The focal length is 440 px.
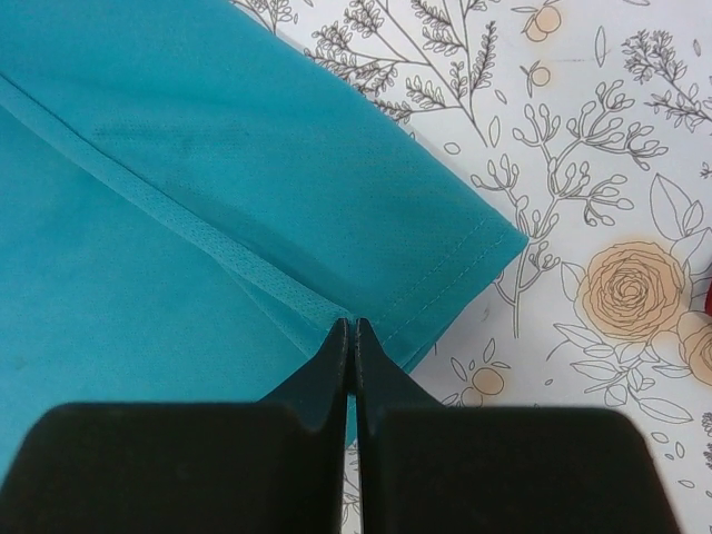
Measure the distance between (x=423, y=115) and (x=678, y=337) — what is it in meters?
0.131

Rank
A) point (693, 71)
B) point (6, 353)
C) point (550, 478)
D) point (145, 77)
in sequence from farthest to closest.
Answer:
point (6, 353) > point (145, 77) > point (693, 71) > point (550, 478)

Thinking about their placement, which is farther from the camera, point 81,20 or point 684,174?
point 81,20

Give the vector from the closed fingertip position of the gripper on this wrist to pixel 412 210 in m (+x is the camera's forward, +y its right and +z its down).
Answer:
(0.020, 0.023, -0.043)

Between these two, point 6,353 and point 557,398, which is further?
point 6,353

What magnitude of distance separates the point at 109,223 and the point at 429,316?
146 mm

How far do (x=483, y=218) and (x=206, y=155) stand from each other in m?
0.114

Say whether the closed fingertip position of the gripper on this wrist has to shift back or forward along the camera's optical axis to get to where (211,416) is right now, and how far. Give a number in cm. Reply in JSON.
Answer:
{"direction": "back", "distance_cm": 11.6}

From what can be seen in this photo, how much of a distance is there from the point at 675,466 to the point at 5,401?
302mm

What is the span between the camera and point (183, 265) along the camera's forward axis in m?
0.191

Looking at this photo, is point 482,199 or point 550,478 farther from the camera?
point 482,199

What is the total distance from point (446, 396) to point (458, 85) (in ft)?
0.411

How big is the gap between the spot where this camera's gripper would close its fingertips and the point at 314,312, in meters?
0.028

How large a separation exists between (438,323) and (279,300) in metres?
0.064

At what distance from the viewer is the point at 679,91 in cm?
15.7

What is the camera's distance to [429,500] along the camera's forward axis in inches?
1.17

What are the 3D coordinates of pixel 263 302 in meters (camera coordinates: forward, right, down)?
(0.182, -0.039, 0.012)

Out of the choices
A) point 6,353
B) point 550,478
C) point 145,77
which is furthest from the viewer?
point 6,353

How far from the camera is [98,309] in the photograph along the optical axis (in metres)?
0.199

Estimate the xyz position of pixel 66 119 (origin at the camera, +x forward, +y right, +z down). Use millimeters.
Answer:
(184, -124, -65)

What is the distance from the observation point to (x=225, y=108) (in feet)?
0.575

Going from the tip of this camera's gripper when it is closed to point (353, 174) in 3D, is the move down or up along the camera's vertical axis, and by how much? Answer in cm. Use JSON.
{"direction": "up", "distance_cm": 5.7}

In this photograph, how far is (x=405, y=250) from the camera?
17.1 cm

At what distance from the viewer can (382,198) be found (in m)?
0.171

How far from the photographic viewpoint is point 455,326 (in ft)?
0.586

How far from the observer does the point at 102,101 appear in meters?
0.182

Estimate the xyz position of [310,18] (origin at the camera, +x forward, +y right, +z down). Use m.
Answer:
(0.174, -0.018, -0.102)
